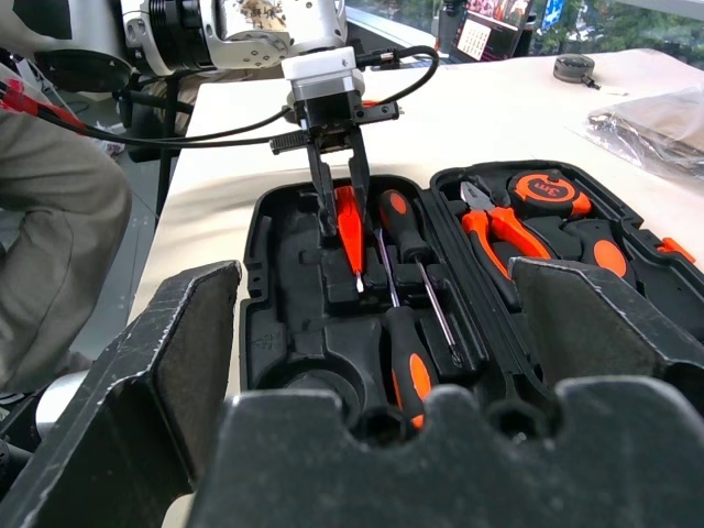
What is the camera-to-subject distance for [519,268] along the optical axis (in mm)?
100

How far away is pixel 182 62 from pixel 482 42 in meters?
0.896

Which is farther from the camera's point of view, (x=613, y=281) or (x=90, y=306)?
(x=90, y=306)

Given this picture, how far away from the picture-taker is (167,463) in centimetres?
6.4

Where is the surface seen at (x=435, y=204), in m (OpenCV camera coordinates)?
(0.070, -0.044, 0.347)

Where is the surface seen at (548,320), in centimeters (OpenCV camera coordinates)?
(4.0, 1.2, 8.7)

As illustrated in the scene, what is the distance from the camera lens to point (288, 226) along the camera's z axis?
0.358m

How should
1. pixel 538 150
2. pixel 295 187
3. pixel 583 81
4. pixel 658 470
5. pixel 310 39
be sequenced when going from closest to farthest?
pixel 658 470 < pixel 310 39 < pixel 295 187 < pixel 538 150 < pixel 583 81

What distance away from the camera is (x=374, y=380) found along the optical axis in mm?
227

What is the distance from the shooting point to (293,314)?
284 millimetres

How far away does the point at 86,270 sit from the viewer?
743mm

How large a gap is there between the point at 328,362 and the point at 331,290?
5.3 cm

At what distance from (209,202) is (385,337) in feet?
0.765

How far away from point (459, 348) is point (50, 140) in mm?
725

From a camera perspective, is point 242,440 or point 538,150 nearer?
point 242,440

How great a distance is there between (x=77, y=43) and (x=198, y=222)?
156 mm

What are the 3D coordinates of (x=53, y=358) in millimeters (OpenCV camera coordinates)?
(-508, 171, 740)

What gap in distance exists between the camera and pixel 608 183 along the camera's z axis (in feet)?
1.373

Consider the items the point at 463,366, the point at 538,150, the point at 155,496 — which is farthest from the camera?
the point at 538,150

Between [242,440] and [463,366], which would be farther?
[463,366]

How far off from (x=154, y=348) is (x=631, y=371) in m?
0.069

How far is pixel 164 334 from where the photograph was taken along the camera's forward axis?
0.062m

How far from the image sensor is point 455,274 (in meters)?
0.281
